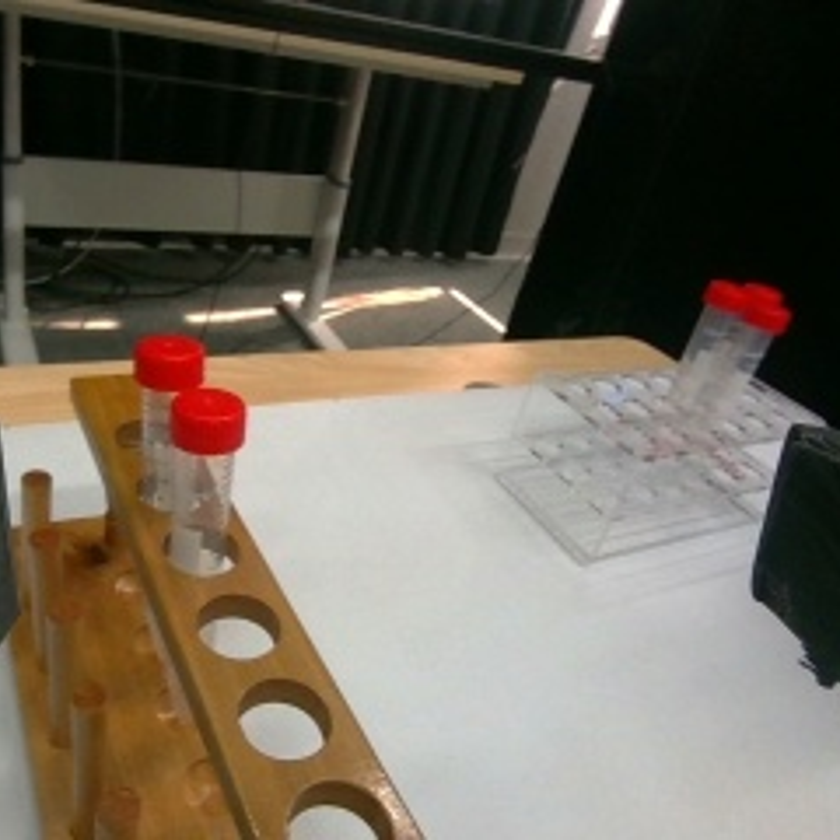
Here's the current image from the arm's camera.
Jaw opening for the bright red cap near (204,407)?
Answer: Around 1.9 cm.
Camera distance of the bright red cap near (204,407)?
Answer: Around 20.5 cm.
